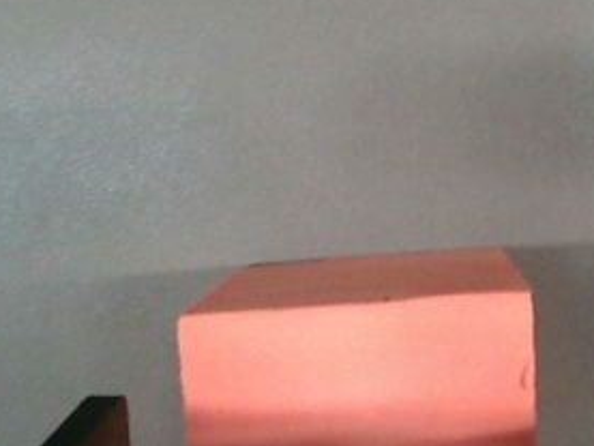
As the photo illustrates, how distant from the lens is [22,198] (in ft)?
0.707

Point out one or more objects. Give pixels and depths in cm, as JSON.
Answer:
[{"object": "orange block", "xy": [357, 359], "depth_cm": 15.3}]

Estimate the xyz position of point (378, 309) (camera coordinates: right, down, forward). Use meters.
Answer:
(0.015, 0.015, 0.151)

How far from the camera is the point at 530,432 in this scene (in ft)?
0.494

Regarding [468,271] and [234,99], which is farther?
[234,99]

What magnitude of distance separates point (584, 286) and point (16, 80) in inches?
5.81

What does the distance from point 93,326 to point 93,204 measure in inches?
1.18

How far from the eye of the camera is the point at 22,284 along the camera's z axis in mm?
218

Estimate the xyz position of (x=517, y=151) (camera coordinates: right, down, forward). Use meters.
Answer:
(0.054, -0.017, 0.197)

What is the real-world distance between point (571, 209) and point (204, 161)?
0.090 m

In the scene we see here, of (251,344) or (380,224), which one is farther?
(380,224)

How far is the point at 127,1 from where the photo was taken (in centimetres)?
20.6

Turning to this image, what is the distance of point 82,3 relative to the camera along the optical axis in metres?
0.208

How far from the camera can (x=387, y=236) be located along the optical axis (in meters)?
0.204

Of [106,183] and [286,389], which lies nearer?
[286,389]

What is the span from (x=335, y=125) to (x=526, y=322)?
0.248 ft

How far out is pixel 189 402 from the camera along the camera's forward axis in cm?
15.8

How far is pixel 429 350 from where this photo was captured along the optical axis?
0.151 metres
